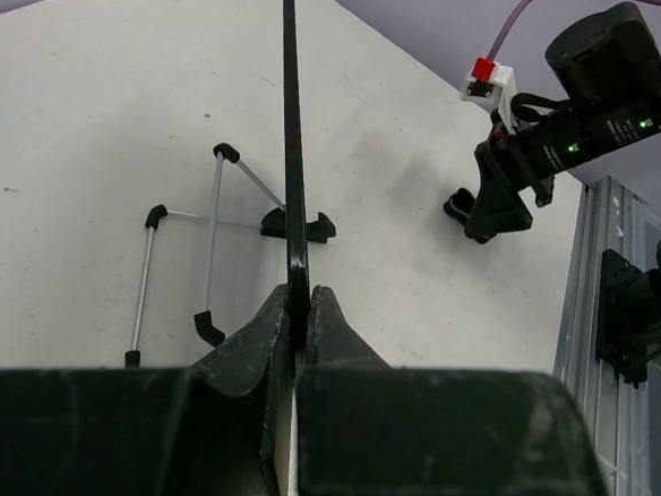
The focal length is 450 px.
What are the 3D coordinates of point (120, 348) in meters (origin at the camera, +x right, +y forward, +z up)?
(-0.160, 0.333, -0.076)

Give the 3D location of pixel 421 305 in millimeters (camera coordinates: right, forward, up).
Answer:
(96, 473, -61)

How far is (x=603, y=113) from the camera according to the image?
0.389 meters

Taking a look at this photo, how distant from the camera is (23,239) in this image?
1.130ft

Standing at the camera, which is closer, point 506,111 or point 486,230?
point 506,111

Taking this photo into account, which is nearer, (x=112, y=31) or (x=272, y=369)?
(x=272, y=369)

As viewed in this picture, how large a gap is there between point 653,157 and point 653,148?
0.056 feet

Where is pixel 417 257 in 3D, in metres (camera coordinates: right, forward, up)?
(0.098, 0.505, -0.011)

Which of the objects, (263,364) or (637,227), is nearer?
(263,364)

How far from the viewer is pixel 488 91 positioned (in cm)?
43.8

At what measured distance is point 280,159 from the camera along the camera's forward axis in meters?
0.500

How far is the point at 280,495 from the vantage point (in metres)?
0.092

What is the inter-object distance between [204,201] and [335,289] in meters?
0.155

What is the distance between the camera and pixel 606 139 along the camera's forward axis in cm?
39.9

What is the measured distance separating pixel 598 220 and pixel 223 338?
2.179ft

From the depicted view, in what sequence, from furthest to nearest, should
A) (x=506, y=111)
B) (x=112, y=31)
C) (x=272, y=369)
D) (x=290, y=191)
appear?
(x=112, y=31) → (x=506, y=111) → (x=290, y=191) → (x=272, y=369)

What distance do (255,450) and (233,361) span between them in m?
0.025

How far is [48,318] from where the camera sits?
0.323 m

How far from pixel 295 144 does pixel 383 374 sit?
12.6cm

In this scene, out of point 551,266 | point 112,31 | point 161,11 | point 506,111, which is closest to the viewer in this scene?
point 506,111

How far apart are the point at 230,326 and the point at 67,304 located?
0.415 feet

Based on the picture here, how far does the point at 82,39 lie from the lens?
1.552 ft

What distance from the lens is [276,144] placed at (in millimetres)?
510
